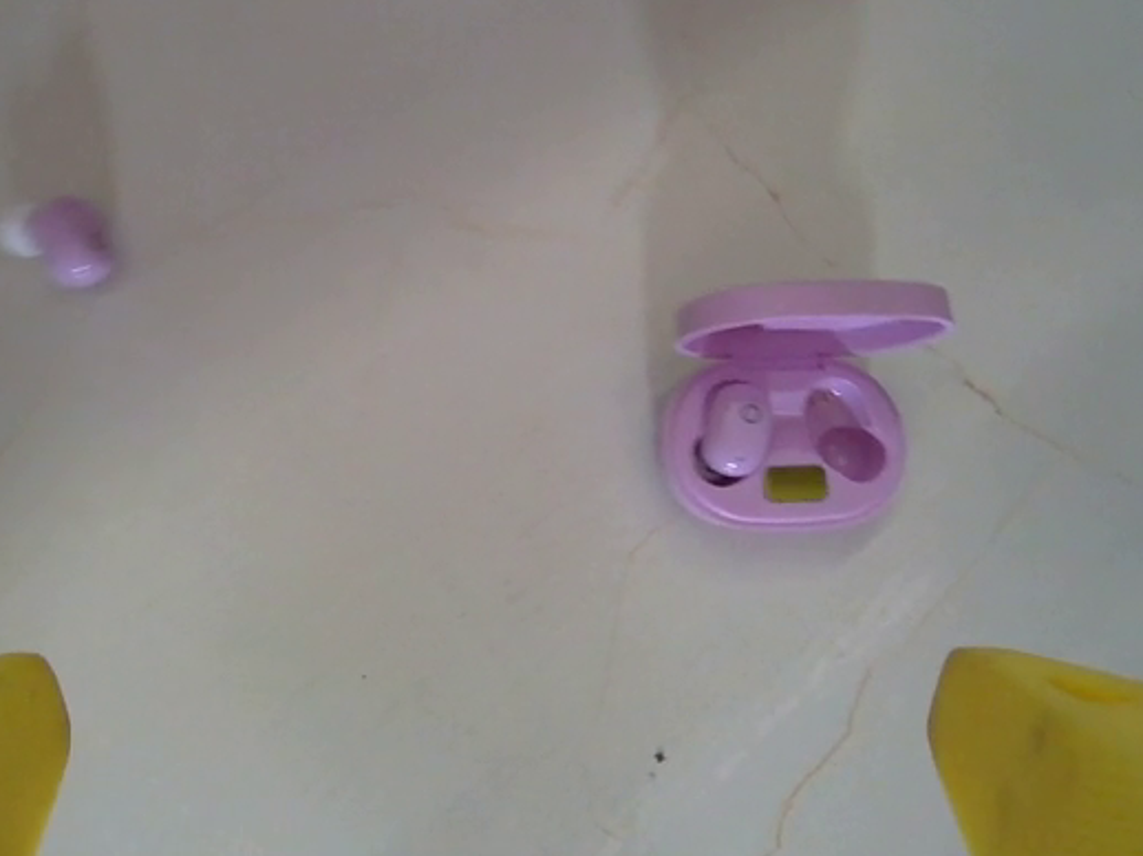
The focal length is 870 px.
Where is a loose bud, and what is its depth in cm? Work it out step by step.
Pixel: (62, 243)
Edges: (44, 265), (83, 201)
Apparent size = √((83 - 44)² + (265 - 201)²) = 75 px
Physical size ≈ 1.7 cm
Distance = focal length × physical size / apparent size = 870 × 1.7 / 75 = 19.7 cm
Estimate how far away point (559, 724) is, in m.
0.201
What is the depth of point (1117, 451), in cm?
23.0
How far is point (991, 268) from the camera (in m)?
0.235
